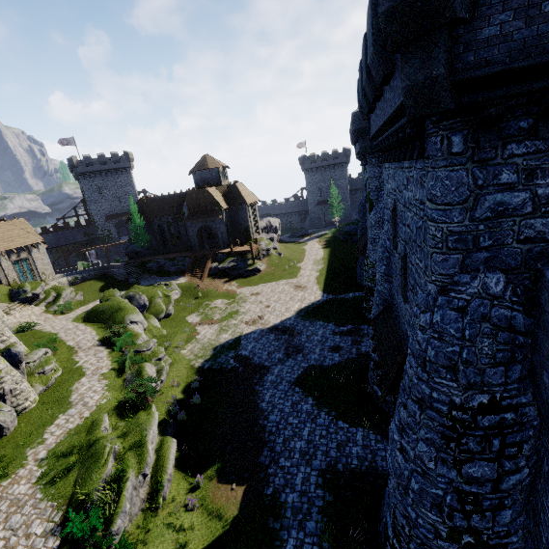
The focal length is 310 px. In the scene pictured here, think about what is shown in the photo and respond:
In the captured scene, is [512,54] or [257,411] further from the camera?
[257,411]

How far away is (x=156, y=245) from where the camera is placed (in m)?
52.5

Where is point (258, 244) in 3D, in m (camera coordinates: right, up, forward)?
(-2.50, 4.43, 46.19)

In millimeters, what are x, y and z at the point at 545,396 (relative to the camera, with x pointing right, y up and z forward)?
(5497, -2475, 6387)

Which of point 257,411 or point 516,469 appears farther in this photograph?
point 257,411

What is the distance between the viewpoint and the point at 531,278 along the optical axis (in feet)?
23.6

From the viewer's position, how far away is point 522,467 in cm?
802

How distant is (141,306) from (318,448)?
24.7m

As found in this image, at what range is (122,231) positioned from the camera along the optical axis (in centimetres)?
7241

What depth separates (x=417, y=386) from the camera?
8.49 m

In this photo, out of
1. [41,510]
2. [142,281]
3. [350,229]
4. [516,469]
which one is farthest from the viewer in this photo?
[350,229]

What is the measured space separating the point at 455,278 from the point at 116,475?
578 inches

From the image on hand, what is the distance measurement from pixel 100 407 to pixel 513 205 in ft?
68.0

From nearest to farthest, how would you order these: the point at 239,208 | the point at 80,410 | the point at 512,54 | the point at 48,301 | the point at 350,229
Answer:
the point at 512,54, the point at 80,410, the point at 48,301, the point at 239,208, the point at 350,229

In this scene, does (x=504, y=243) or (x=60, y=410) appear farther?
(x=60, y=410)

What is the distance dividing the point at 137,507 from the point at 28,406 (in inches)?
423

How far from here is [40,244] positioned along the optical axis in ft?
138

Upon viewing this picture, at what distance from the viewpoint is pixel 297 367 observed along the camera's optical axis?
73.7ft

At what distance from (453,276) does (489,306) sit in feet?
3.20

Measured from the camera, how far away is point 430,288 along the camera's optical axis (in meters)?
8.04

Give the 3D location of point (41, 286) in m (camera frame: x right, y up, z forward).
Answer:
(-26.37, -1.32, 33.95)

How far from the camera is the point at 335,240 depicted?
60.2 metres

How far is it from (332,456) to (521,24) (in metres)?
16.2
